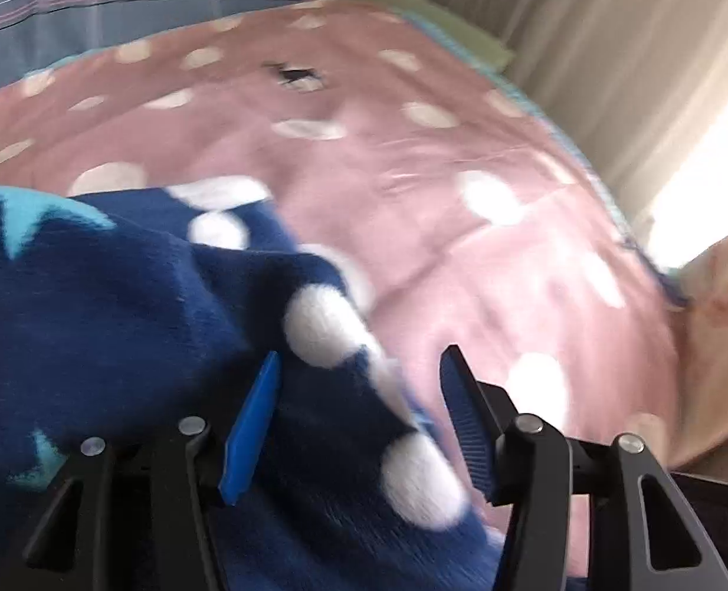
### Need the farther of the spot at pixel (672, 313) and the spot at pixel (557, 97) from the camera.
the spot at pixel (557, 97)

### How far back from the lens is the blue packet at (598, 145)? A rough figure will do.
I don't see a blue packet.

### Looking at this photo, what's the depth of the spot at pixel (471, 396)? A rough figure will do.
approx. 94 millimeters

